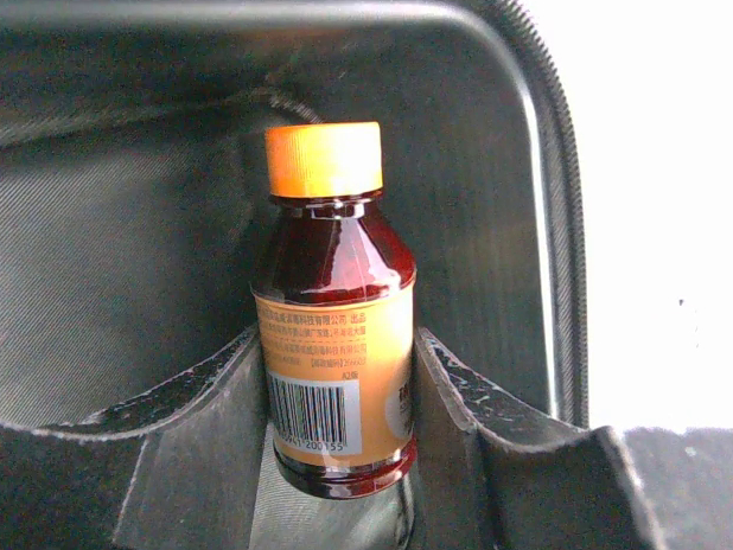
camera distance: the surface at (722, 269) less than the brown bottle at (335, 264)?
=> no
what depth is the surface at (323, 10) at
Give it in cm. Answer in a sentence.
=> Looking through the camera, the surface at (323, 10) is about 8.4 centimeters away.
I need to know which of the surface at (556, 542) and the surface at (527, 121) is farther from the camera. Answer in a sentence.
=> Comparing the surface at (556, 542) with the surface at (527, 121), the object at greater depth is the surface at (527, 121).
